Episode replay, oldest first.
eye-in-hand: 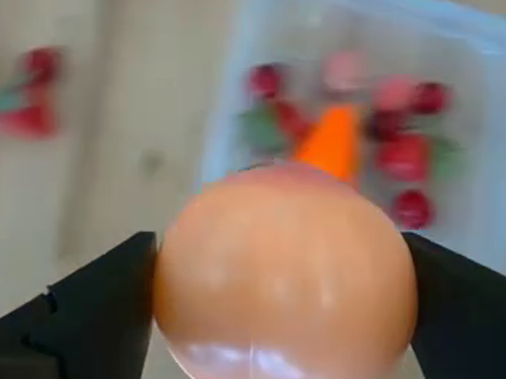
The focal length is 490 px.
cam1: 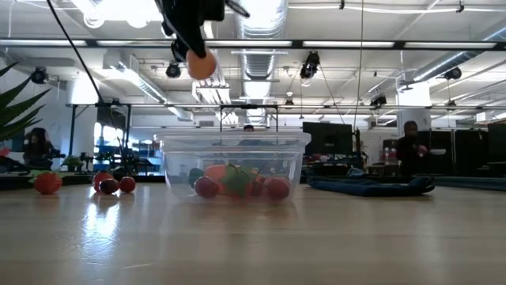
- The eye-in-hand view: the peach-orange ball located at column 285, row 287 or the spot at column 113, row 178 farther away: The spot at column 113, row 178
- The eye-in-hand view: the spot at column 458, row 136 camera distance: 13.5 inches
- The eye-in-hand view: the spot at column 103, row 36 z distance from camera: 12.0 inches
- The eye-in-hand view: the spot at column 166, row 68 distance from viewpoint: 12.2 inches
